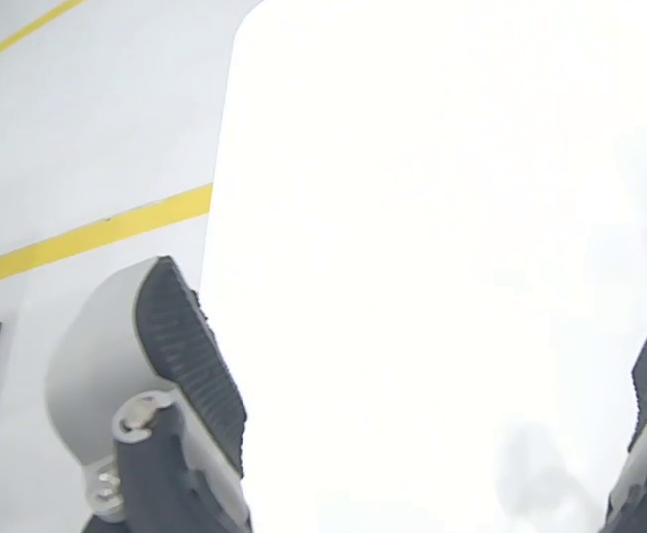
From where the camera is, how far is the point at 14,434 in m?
1.472

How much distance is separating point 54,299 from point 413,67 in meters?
1.530

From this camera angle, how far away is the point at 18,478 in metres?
1.395

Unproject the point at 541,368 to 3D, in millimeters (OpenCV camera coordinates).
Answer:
(128, 61, 263)

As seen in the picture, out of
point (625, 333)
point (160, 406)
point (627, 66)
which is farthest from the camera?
point (627, 66)

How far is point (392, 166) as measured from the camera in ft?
1.235

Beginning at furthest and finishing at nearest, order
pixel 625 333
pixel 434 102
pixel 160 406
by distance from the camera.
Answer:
pixel 434 102, pixel 625 333, pixel 160 406

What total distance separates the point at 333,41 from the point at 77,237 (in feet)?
4.775

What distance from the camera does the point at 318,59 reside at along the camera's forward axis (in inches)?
18.52

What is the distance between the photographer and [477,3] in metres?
0.393

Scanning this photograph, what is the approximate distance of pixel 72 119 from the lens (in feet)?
6.644

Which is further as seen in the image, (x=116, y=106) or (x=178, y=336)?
(x=116, y=106)

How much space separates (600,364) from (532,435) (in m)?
0.057

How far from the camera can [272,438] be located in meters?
0.344

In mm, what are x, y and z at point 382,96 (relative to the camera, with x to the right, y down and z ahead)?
(50, -147, 410)

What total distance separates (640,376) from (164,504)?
10.2cm

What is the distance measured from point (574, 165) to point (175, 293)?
0.279 metres

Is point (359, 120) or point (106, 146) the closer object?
point (359, 120)

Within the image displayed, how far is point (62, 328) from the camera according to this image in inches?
60.82

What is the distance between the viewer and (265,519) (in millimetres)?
325

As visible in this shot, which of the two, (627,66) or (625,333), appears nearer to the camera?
(625,333)

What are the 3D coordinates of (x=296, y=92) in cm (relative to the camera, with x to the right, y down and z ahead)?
(-2.5, -16.5, 46.7)

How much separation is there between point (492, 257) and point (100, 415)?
0.847 feet
